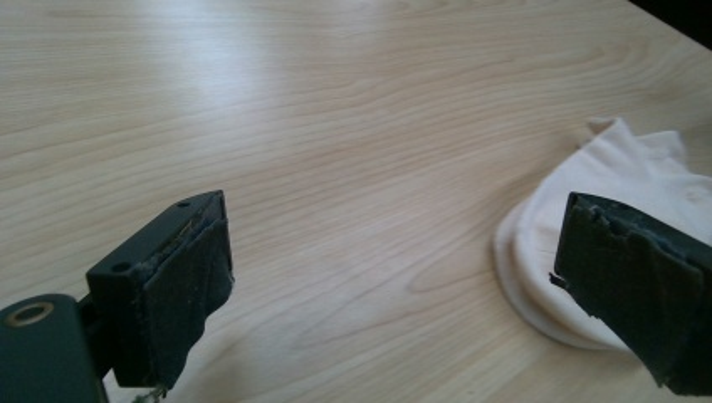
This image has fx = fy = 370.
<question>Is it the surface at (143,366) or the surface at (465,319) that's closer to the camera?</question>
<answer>the surface at (143,366)</answer>
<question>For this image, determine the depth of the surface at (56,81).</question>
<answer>173 mm</answer>
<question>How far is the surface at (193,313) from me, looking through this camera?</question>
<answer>78 mm</answer>
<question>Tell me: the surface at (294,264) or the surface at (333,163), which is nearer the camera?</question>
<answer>the surface at (294,264)</answer>
